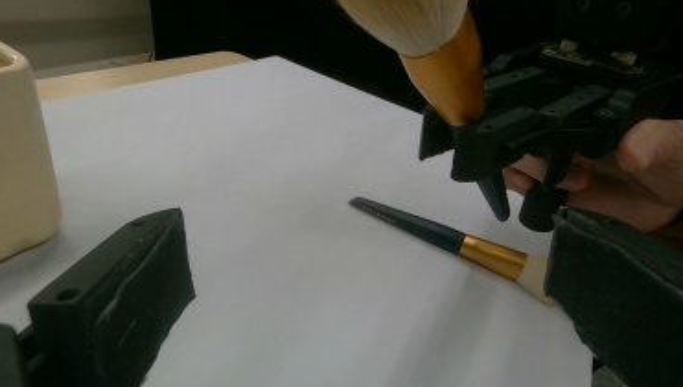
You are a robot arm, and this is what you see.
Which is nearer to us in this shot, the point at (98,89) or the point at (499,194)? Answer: the point at (499,194)
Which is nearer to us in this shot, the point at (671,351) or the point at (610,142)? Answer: the point at (671,351)
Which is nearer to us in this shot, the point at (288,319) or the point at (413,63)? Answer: the point at (413,63)
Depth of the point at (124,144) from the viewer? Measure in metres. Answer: approximately 0.340 metres
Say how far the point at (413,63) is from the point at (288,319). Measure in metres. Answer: approximately 0.163 metres
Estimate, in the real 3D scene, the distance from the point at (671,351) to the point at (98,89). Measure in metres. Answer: approximately 0.530 metres
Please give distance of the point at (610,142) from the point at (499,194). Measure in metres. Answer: approximately 0.052 metres
